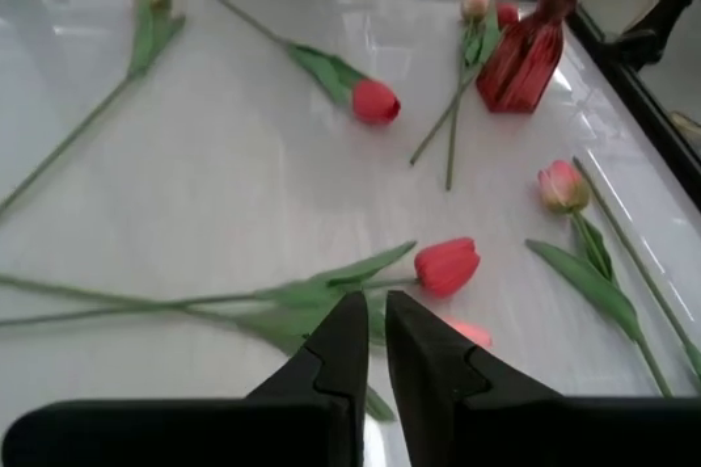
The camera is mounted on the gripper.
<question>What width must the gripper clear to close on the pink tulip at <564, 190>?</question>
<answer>around 3.5 cm</answer>
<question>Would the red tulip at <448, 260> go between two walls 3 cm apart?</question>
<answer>no</answer>
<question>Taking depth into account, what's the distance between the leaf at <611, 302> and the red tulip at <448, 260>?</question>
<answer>around 13.2 cm</answer>
